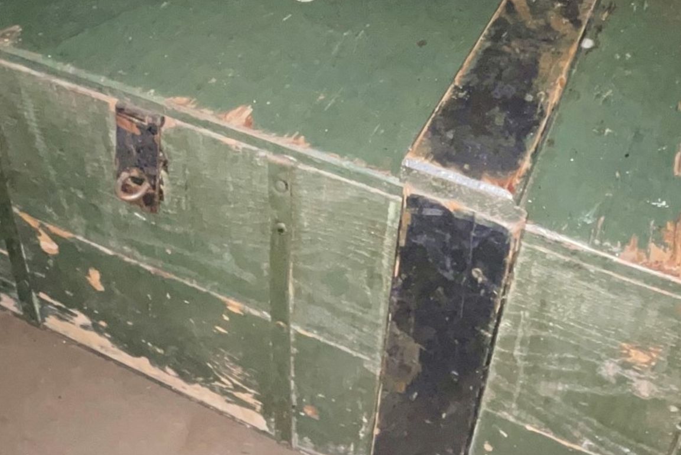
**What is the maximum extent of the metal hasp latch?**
3.5 in

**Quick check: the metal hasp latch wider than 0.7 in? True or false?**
true

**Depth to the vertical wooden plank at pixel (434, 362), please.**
37.2 in

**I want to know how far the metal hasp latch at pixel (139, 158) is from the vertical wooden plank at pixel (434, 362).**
11.9 in

